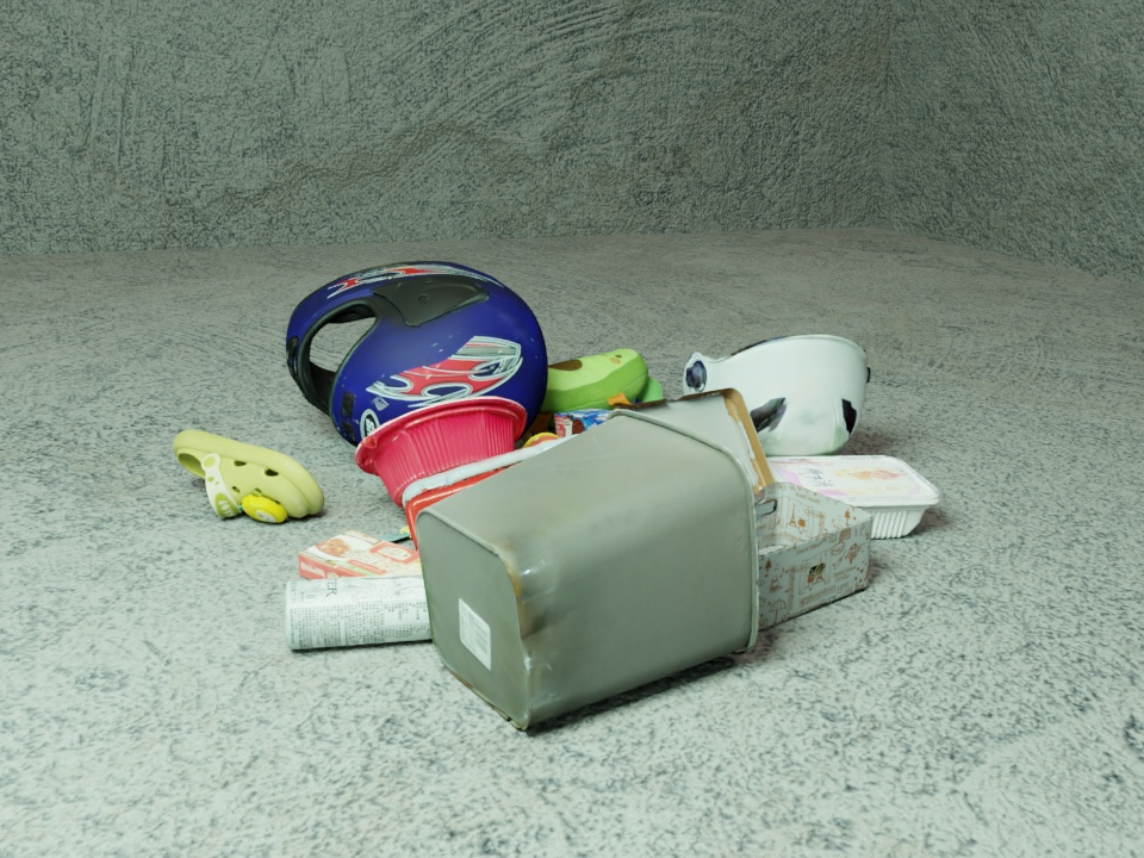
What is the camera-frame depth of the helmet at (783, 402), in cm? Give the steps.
Edges: (683, 391), (867, 386)
Actual size across the line of sight ~ 22.3 cm
Size in pixels = sqrt((867 - 683)**2 + (391 - 386)**2) = 184 px
Focal length ~ 1090 px
Depth = focal length * actual size / size in pixels = 1090 * 22.3 / 184 = 132.1 cm
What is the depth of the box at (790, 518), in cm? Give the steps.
Edges: (701, 393), (831, 602)
Actual size across the line of sight ~ 24.6 cm
Size in pixels = sqrt((831 - 701)**2 + (602 - 393)**2) = 246 px
Depth = focal length * actual size / size in pixels = 1090 * 24.6 / 246 = 109.0 cm
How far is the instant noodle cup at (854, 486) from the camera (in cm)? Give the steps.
Edges: (771, 457), (903, 536)
Actual size across the line of sight ~ 17.2 cm
Size in pixels = sqrt((903 - 771)**2 + (536 - 457)**2) = 154 px
Depth = focal length * actual size / size in pixels = 1090 * 17.2 / 154 = 121.7 cm
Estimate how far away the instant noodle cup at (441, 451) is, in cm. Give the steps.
Edges: (373, 474), (517, 403)
Actual size across the line of sight ~ 17.4 cm
Size in pixels = sqrt((517 - 373)**2 + (474 - 403)**2) = 161 px
Depth = focal length * actual size / size in pixels = 1090 * 17.4 / 161 = 117.8 cm
